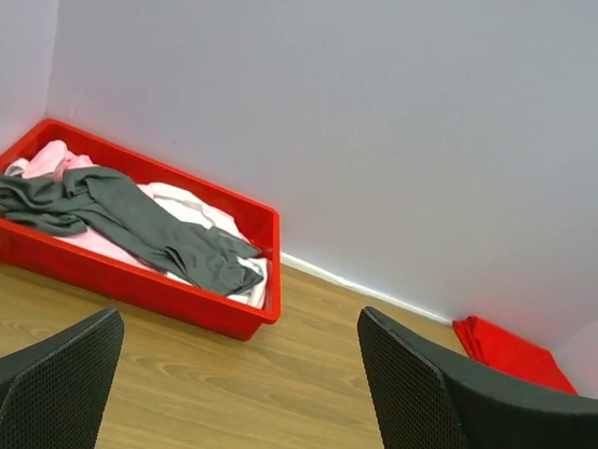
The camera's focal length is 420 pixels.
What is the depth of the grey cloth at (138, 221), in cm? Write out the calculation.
Real size ≈ 35.5 cm
Edge pixels: (8, 176), (241, 257)
Size in pixels = √((241 − 8)² + (257 − 176)²) = 247 px
Distance = focal length × real size ÷ size in pixels = 420 × 35.5 ÷ 247 = 60.4 cm
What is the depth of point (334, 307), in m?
0.796
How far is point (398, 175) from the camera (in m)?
0.751
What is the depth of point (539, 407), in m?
0.062
